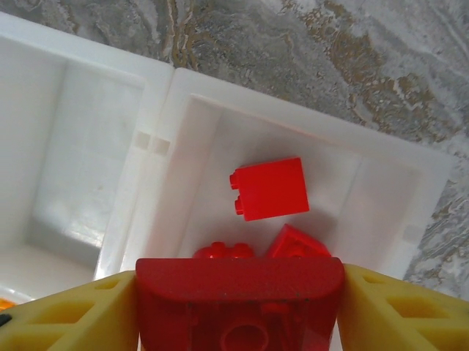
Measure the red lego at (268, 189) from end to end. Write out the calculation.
Physical size ≈ 3.8 cm
Opposite edges: (239, 195), (304, 183)
Apparent size = √((304 - 239)² + (195 - 183)²) = 66 px
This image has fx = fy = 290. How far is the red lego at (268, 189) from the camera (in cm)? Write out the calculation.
Depth = focal length × physical size / apparent size = 290 × 3.8 / 66 = 16.7 cm
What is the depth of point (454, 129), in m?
0.18
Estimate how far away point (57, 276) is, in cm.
20.8
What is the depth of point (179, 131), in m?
0.13
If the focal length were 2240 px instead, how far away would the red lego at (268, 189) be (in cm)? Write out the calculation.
Depth = focal length × physical size / apparent size = 2240 × 3.8 / 66 = 129.0 cm
